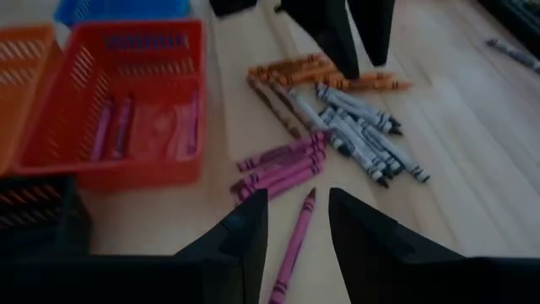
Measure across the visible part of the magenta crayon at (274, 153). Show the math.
Real size ≈ 8.5 cm
Edges: (237, 167), (327, 134)
Size in pixels = √((327 − 237)² + (167 − 134)²) = 96 px
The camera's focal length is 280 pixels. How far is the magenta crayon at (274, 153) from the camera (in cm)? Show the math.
Depth = focal length × real size ÷ size in pixels = 280 × 8.5 ÷ 96 = 24.8 cm
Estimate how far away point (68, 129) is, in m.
0.20
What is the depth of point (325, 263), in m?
0.19
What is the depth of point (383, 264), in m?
0.06
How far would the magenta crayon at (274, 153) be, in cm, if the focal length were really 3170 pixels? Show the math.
Depth = focal length × real size ÷ size in pixels = 3170 × 8.5 ÷ 96 = 280.7 cm
